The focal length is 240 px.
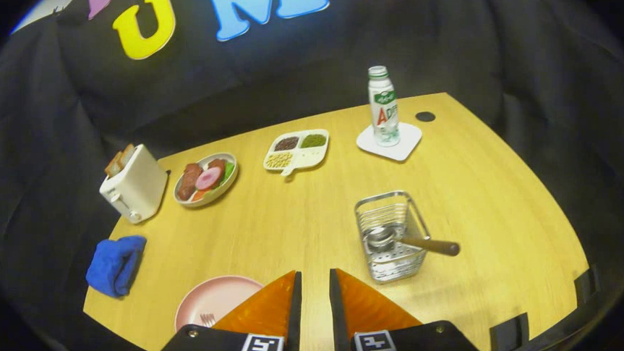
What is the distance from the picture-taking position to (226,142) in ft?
2.560

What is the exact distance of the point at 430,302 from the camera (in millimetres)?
221

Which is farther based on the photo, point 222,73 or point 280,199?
point 222,73

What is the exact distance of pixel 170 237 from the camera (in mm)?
454

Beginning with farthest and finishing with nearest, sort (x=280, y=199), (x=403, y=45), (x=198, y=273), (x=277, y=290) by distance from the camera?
1. (x=403, y=45)
2. (x=280, y=199)
3. (x=198, y=273)
4. (x=277, y=290)

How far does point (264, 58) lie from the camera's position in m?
0.622

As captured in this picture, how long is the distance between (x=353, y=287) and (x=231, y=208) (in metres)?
0.418

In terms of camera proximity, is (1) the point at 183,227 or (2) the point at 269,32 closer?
(1) the point at 183,227

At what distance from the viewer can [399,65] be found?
609 millimetres

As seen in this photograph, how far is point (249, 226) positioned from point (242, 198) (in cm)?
9.5

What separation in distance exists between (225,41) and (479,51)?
2.623 feet

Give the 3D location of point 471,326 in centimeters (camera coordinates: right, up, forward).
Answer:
(18.5, -20.0, 17.1)

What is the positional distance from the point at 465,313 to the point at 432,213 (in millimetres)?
188

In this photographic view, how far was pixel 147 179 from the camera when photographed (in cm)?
55.1

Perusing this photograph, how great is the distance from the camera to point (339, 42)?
0.580 metres

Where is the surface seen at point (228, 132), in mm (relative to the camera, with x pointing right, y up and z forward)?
(-296, 178, 797)

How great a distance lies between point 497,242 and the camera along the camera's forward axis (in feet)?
0.813

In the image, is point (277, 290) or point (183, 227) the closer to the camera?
point (277, 290)

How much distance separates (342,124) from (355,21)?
0.359m

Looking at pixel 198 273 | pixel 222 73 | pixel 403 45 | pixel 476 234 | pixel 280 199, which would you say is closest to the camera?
pixel 476 234

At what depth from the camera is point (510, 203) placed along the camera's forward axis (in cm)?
28.6

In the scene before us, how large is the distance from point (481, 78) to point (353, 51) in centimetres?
44.8

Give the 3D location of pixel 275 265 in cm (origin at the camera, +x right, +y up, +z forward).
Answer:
(-5.6, -15.9, 33.8)
